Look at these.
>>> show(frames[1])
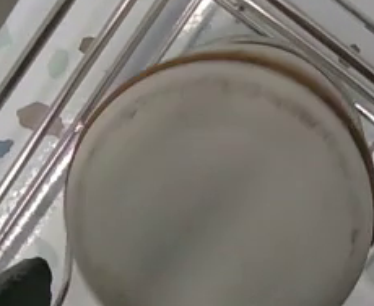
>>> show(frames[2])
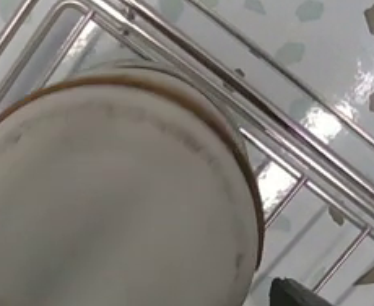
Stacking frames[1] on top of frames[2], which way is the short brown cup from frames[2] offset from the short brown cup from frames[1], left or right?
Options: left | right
left
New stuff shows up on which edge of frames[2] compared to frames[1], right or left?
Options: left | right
right
